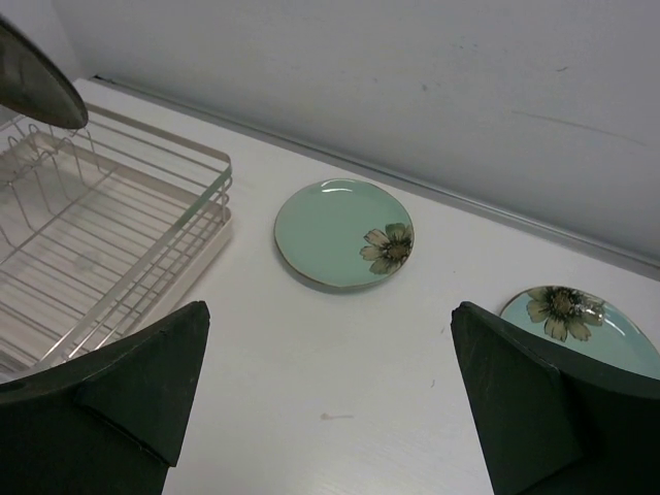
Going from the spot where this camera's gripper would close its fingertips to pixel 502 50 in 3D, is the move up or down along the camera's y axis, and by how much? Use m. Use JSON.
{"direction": "up", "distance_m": 0.288}

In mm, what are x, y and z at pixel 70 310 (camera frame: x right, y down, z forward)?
(-322, 71, 485)

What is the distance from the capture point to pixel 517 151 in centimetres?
61.5

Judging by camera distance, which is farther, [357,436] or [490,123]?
[490,123]

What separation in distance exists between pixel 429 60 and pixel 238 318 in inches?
17.44

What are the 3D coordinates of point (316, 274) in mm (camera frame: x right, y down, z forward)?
(-28, 29, 537)

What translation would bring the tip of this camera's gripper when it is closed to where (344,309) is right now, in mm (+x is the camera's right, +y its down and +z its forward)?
(12, 52, 372)

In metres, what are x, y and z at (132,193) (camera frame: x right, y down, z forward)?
(-0.307, -0.089, 0.604)

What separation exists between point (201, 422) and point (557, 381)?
0.427 meters

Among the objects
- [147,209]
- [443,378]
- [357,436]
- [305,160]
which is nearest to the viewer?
[357,436]

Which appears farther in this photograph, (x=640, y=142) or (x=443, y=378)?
(x=640, y=142)

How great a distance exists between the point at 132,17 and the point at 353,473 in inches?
32.71

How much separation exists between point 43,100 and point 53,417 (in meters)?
0.460

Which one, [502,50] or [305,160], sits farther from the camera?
[305,160]

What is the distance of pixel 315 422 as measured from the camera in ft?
1.433

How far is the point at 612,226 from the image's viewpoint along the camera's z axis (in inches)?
24.98

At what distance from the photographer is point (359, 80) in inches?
25.18

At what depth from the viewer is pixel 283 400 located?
44.9cm

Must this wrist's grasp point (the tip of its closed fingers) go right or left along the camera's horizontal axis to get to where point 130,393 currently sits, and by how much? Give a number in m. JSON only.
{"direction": "left", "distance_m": 0.044}

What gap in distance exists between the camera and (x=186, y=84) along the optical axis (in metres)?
0.792

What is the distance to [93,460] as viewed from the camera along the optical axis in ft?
0.255

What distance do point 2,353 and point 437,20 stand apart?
2.196ft

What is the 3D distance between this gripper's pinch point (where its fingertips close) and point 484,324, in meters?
0.055

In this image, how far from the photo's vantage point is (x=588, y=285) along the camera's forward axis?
0.564 metres

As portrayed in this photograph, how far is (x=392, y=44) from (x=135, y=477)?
2.015 feet

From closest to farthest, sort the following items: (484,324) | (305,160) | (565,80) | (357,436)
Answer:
(484,324)
(357,436)
(565,80)
(305,160)

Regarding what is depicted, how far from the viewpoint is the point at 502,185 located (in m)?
0.663
